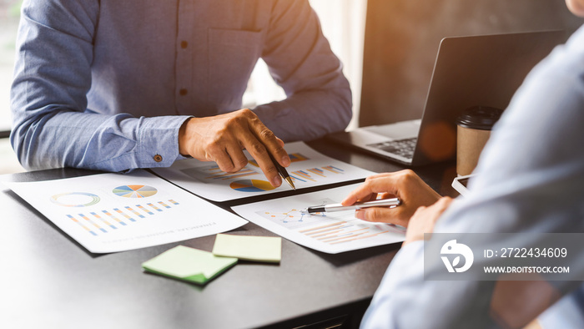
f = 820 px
proximity winner the silver pen at pixel (352,206) vs the green sticky note at pixel (188,265) = the green sticky note
larger camera distance the graph paper on desk at pixel (255,179) or the chart printout at pixel (124,210) = the graph paper on desk
pixel (318,43) minus the laptop at pixel (455,94) depth = 35.1 cm
line length the laptop at pixel (455,94) to the green sticky note at pixel (188,265) = 55.0 cm
pixel (2,216) range from camera = 102.4 cm
distance from camera to pixel (483,132) = 118.8 cm
